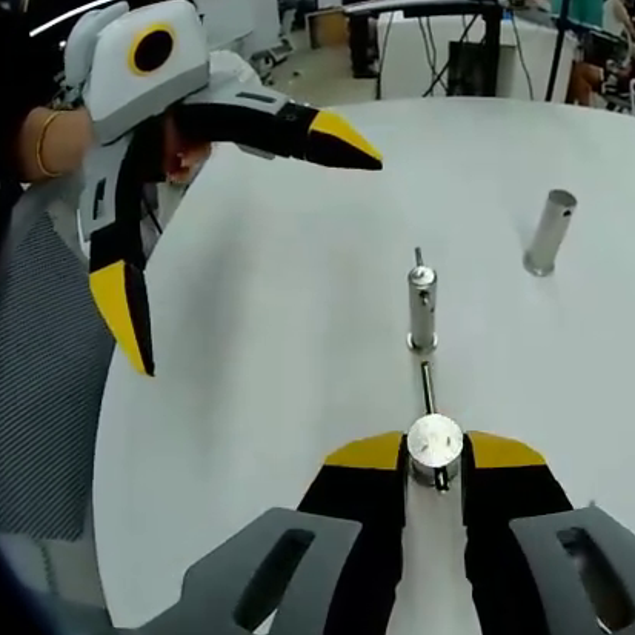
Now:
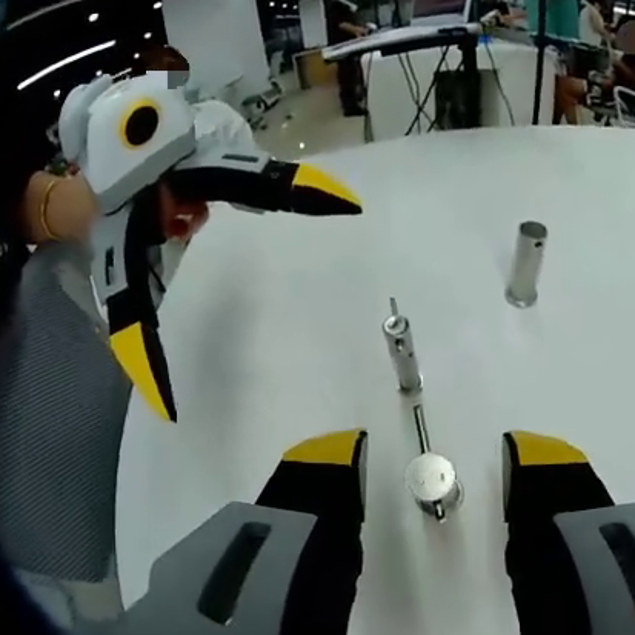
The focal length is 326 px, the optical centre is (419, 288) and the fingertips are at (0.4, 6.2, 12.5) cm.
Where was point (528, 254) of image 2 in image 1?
[554, 223]
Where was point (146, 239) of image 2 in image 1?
[143, 174]
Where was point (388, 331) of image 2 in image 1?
[413, 281]
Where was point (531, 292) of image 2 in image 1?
[549, 263]
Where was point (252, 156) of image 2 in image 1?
[269, 96]
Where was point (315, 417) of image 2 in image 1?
[317, 373]
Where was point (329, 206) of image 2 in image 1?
[346, 157]
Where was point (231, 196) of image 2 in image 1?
[241, 136]
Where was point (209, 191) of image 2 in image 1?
[218, 130]
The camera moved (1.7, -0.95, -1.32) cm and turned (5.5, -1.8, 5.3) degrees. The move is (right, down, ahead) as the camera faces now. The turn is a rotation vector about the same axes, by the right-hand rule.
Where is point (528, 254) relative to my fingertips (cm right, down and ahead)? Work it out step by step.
In image 1: (554, 223)
Lens distortion: too large to triangulate
Depth ≈ 20.4 cm
Right of the camera ≈ 7.2 cm
Down from the camera ≈ -2.2 cm
From the fingertips = (right, down, depth) - fingertips = (7.2, -2.2, 20.4) - (0.4, 6.2, 12.5) = (6.8, -8.4, 7.9) cm
If I closed now, would that point be between the fingertips? no
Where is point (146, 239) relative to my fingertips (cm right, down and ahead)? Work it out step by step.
In image 1: (143, 174)
Lens distortion: too large to triangulate
Depth ≈ 14.3 cm
Right of the camera ≈ -16.4 cm
Down from the camera ≈ -3.0 cm
From the fingertips = (right, down, depth) - fingertips = (-16.4, -3.0, 14.3) - (0.4, 6.2, 12.5) = (-16.8, -9.2, 1.8) cm
If I closed now, would that point be between the fingertips? no
